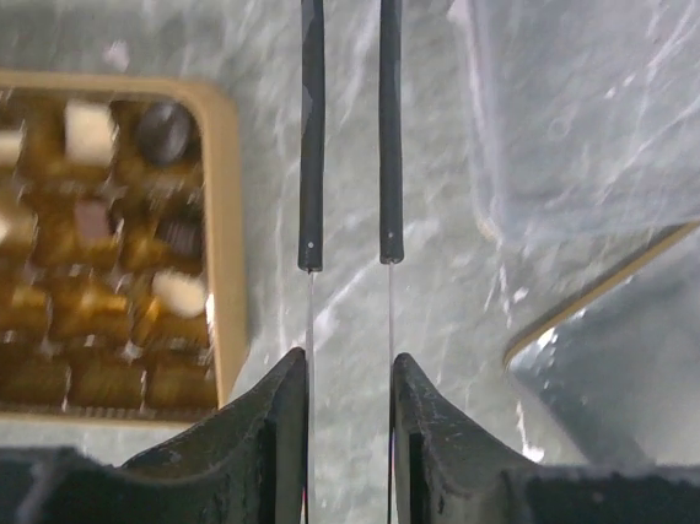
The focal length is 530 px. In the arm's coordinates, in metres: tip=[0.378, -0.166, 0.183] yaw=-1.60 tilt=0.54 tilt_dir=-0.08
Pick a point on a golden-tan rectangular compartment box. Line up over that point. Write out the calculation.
Golden-tan rectangular compartment box: at (49, 226)
Spot straight below the gripper: (358, 229)
Offset right in the image ≈ -0.152 m
Offset up in the image ≈ 0.012 m
Image right, in the arm's axes = (cos(yaw), sin(yaw)) = (cos(-1.60), sin(-1.60)) = (-0.029, -1.000)
Image up, in the arm's axes = (-sin(yaw), cos(yaw)) = (1.000, -0.029)
Move = offset right × image right + offset up × image up = -0.152 × (-0.029, -1.000) + 0.012 × (1.000, -0.029) = (0.016, 0.152) m
Target = tip + move = (0.378, -0.166) + (0.016, 0.152) = (0.394, -0.014) m
Length of the move = √(0.016² + 0.152²) = 0.153 m
Lined up before moving (within 0.02 m)? 0.153 ≥ 0.02, so no
